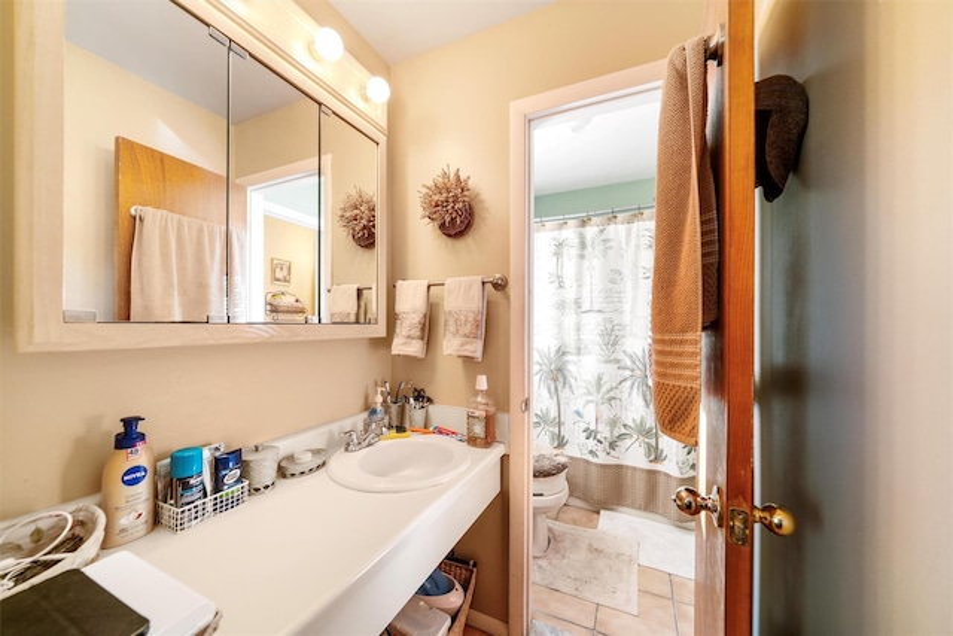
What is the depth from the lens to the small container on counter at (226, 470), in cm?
82.7
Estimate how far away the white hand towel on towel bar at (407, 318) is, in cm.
137.6
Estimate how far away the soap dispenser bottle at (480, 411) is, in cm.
124.2
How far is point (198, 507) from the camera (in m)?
0.76
